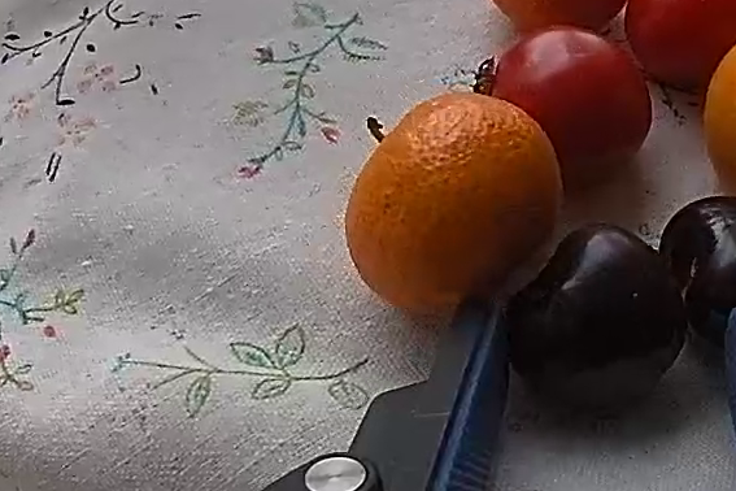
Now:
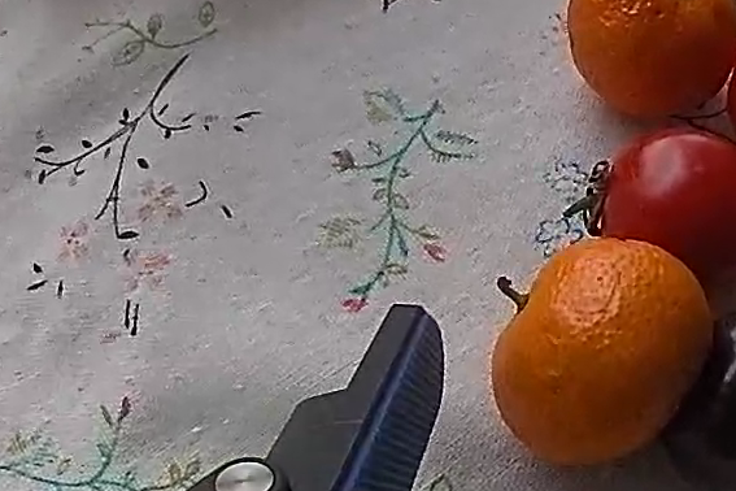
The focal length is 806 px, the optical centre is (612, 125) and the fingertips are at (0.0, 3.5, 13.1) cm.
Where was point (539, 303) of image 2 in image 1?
[391, 136]
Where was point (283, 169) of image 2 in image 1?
[210, 59]
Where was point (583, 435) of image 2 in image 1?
[408, 258]
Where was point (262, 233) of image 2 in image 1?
[180, 108]
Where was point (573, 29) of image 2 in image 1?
out of view
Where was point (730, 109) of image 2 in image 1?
[627, 32]
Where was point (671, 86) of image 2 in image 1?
out of view
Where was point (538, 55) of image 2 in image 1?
out of view
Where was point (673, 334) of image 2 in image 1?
[510, 175]
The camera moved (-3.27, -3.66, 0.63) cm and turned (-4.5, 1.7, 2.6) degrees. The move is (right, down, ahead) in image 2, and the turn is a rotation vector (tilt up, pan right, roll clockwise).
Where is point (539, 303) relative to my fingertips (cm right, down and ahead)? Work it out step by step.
Match in image 1: (391, 136)
Lens distortion: small
Without the rotation = (391, 136) rotated by (4.5, -1.7, -2.6) degrees = (364, 83)
Shift in y = 83 - 303 = -220 px
Pixels from centre = 83 - 125 = -42 px
Depth = (focal length * move down - pixels from centre * move ahead) / shift = (806 * (-3.66) - (-42) * 0.63) / (-220) = (-2949.96 - (-26.46)) / (-220) = -2923.5 / (-220) = 13.3 cm
Right of the camera = (x - centre x) * depth / focal length = (539 - 612) * 13.3 / 806 = -1.2 cm
Down from the camera = (y - centre y) * depth / focal length = (303 - 125) * 13.3 / 806 = 2.9 cm
From the fingertips = (right, down, depth) - fingertips = (-1.2, 2.9, 13.3) - (0.0, 3.5, 13.1) = (-1.2, -0.6, 0.2) cm
Would the fingertips close on that exact spot? yes
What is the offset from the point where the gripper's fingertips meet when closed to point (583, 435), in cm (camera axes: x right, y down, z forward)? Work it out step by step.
Match in image 1: (408, 258)
Lens distortion: large, but it mostly cancels out here
Without the rotation = (408, 258) rotated by (4.5, -1.7, -2.6) degrees = (389, 204)
Shift in y = 204 - 435 = -231 px
Pixels from centre = 204 - 125 = 79 px
Depth = (focal length * move down - pixels from centre * move ahead) / shift = (806 * (-3.66) - 79 * 0.63) / (-231) = (-2949.96 - 49.77) / (-231) = -2999.73 / (-231) = 13.0 cm
Right of the camera ~ -0.5 cm
Down from the camera ~ 5.3 cm
From the fingertips = (right, down, depth) - fingertips = (-0.5, 5.3, 13.0) - (0.0, 3.5, 13.1) = (-0.5, 1.8, -0.1) cm
Would the fingertips close on that exact spot? maybe
